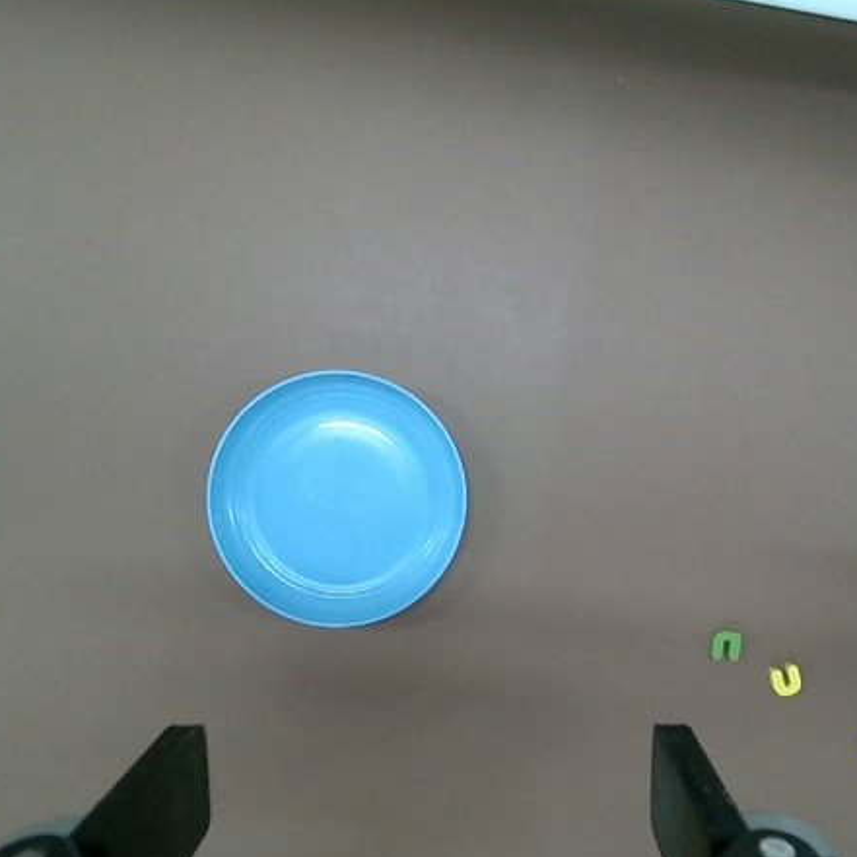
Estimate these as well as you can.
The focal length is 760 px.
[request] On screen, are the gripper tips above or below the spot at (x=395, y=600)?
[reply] Below.
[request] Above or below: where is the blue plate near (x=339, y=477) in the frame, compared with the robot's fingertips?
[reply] Above.
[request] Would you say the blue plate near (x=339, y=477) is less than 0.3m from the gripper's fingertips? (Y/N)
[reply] N.
